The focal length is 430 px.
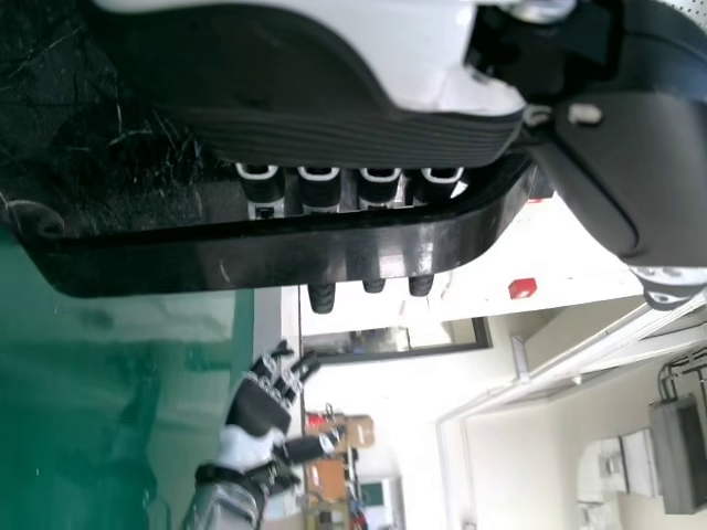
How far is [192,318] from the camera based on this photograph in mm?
438

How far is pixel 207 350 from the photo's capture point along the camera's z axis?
0.479 m

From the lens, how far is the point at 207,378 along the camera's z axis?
478mm

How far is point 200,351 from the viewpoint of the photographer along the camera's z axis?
1.513 ft

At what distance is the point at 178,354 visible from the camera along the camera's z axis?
0.402 metres

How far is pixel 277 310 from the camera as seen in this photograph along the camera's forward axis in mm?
688

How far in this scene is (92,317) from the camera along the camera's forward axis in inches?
10.17

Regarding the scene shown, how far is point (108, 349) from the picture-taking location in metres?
0.278

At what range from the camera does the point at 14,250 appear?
0.607 feet
